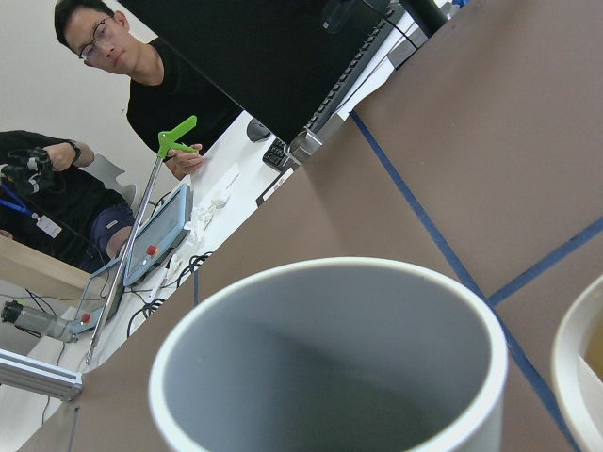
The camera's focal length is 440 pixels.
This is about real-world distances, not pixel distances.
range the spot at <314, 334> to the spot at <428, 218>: 35.3 centimetres
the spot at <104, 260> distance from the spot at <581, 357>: 185.0 centimetres
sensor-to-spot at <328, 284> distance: 13.6 centimetres
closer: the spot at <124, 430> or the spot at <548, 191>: the spot at <548, 191>
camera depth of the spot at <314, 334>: 14.2 centimetres
